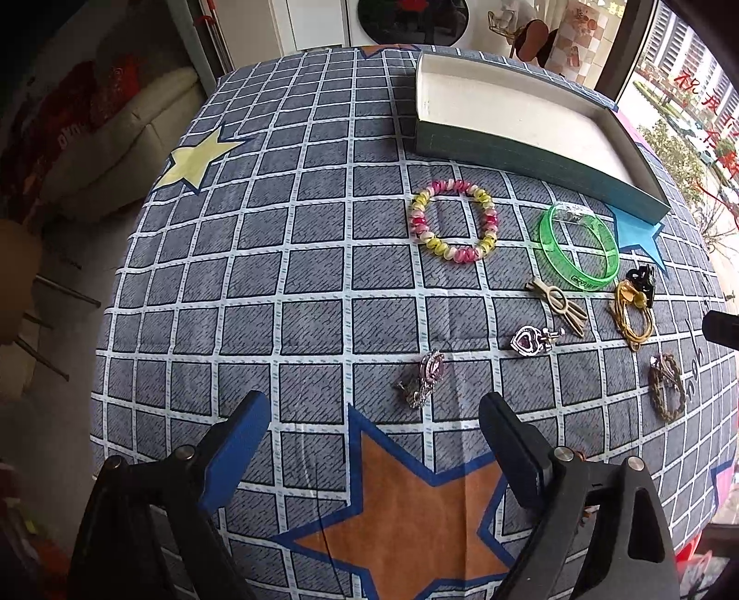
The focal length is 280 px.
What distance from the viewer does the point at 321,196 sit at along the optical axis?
7.88 inches

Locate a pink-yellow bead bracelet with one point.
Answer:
(454, 222)

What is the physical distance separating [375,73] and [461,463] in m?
0.429

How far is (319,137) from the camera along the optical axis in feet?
0.746

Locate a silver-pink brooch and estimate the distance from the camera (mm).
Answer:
(424,379), 152 mm

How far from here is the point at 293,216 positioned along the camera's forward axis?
195mm

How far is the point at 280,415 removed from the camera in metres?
0.150

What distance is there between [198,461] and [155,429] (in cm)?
13.7

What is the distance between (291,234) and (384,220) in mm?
66

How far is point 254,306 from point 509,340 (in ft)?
0.529

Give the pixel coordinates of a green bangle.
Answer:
(579, 252)

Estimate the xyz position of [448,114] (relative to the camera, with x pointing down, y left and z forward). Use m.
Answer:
(-0.205, -0.077, 0.230)

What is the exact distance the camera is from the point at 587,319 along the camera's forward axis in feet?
0.529

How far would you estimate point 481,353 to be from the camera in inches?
6.19

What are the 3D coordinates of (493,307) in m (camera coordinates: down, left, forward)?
(-0.005, -0.075, 0.165)

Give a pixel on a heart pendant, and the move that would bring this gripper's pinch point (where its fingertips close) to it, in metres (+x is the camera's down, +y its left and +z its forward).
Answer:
[530, 342], offset (-0.019, -0.097, 0.025)

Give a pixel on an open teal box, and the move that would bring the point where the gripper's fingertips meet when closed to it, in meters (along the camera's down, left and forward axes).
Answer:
[530, 155], offset (-0.166, -0.130, 0.050)

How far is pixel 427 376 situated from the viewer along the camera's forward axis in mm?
153

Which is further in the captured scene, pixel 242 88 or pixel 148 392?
pixel 242 88

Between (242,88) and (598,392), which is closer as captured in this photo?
(598,392)

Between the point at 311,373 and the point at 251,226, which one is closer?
the point at 311,373

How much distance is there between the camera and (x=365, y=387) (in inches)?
6.07

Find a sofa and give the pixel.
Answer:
(106, 139)
